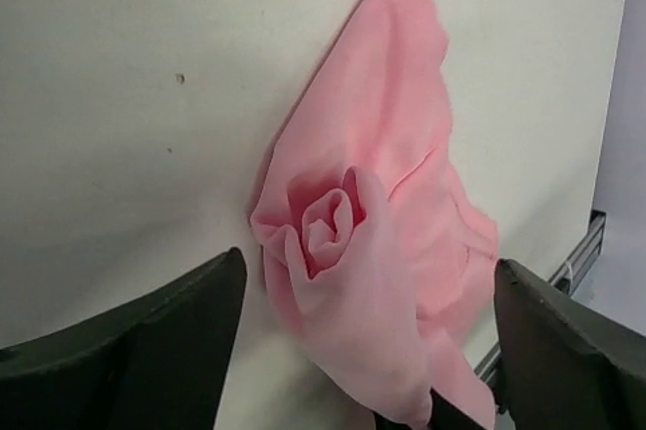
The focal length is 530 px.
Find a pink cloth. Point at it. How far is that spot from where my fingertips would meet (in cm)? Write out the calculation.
Where the fingertips would meet: at (369, 267), depth ~ 14.9 cm
Pink cloth: at (369, 231), depth ~ 19.6 cm
Ahead = object depth - fingertip depth = 19.6 - 14.9 = 4.7 cm
Right of the fingertips ~ -0.2 cm
Down from the fingertips ~ -0.8 cm
Total distance = sqrt(ahead**2 + right**2 + down**2) = sqrt(4.7**2 + (-0.2)**2 + (-0.8)**2) = 4.8 cm
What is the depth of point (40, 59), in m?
0.130
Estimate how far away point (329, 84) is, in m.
0.209
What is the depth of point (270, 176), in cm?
19.8
